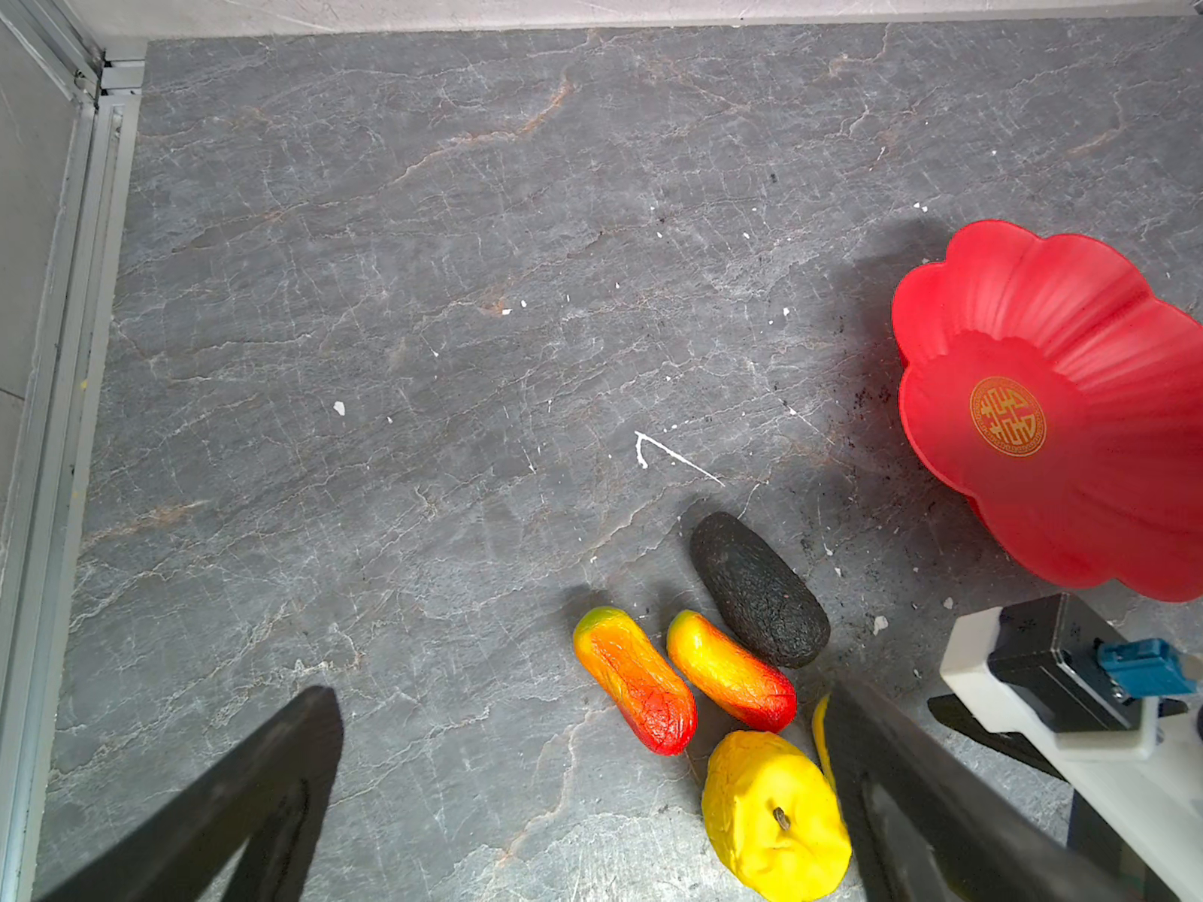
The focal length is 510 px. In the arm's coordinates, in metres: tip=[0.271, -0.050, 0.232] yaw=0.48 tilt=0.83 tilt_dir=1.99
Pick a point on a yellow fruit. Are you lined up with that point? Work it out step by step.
Yellow fruit: at (769, 800)
Spot straight below the gripper: (554, 666)
Gap right in the image: about 0.102 m
Gap up in the image: about -0.053 m
Image right, in the arm's axes = (cos(yaw), sin(yaw)) = (cos(0.48), sin(0.48)) = (0.887, 0.462)
Image up, in the arm's axes = (-sin(yaw), cos(yaw)) = (-0.462, 0.887)
Move = gap right * image right + gap up * image up = 0.102 * (0.887, 0.462) + (-0.053) * (-0.462, 0.887) = (0.115, 0.000) m
Goal = tip + move = (0.271, -0.050) + (0.115, 0.000) = (0.386, -0.050) m
Distance to move = sqrt(0.115^2 + 0.000^2) = 0.115 m
Lined up (within 0.02 m)? 0.115 >= 0.02, so no
